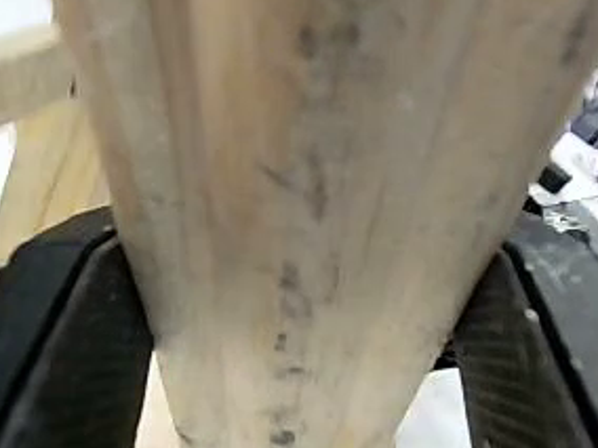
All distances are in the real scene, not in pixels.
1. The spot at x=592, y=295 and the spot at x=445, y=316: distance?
Around 1.9 centimeters.
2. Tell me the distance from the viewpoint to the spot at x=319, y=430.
Around 10.2 centimeters.
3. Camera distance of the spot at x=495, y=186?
I'd estimate 6.1 centimeters.
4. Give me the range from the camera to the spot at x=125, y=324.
Roughly 7.9 centimeters.
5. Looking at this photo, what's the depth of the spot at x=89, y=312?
The spot at x=89, y=312 sits about 7.0 centimeters away.
